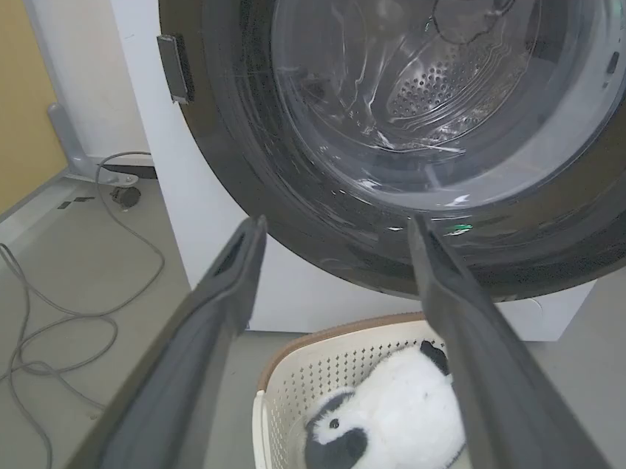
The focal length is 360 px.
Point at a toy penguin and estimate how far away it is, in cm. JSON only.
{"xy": [386, 434], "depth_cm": 41.3}
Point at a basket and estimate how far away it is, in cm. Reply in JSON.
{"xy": [327, 360], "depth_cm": 49.0}
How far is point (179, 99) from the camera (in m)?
0.350
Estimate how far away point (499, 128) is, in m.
0.422
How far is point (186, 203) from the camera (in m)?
0.462
